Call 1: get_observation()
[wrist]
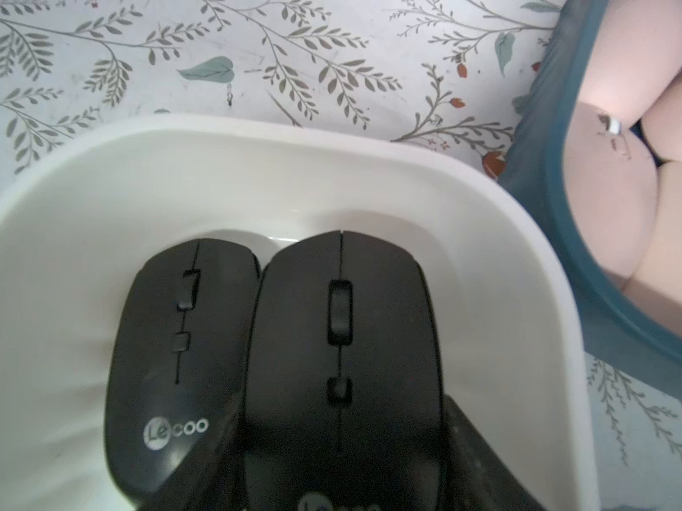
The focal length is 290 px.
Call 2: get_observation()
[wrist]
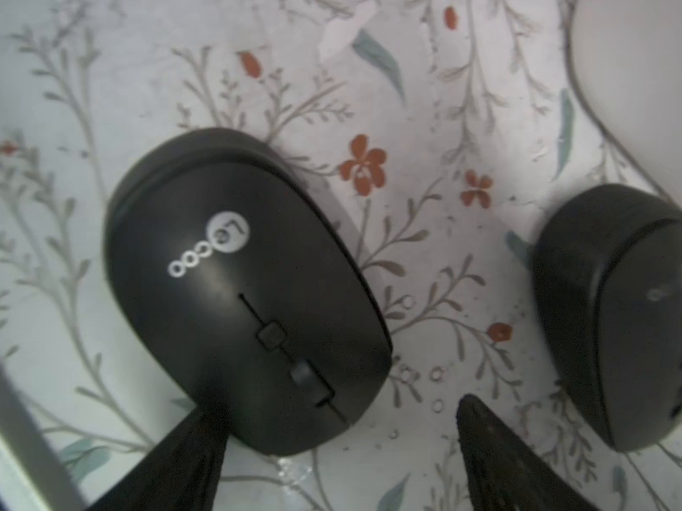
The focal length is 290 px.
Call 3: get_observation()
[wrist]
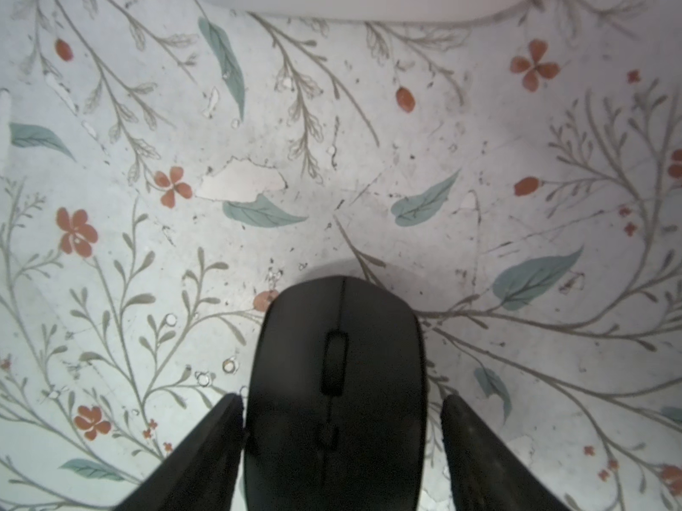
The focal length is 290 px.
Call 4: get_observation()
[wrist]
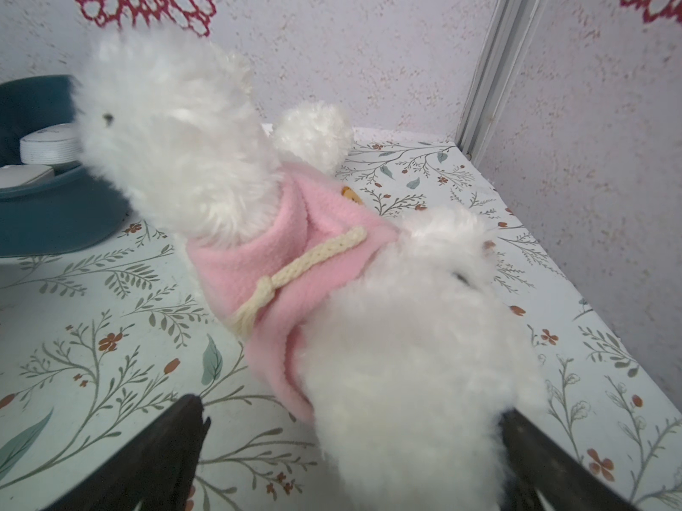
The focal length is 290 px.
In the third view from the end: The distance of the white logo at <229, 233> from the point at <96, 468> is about 0.091m.
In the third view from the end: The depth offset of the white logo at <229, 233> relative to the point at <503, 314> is -0.046m.
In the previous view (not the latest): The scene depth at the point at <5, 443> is 0.133m.
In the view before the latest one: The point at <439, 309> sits 0.106m from the camera.
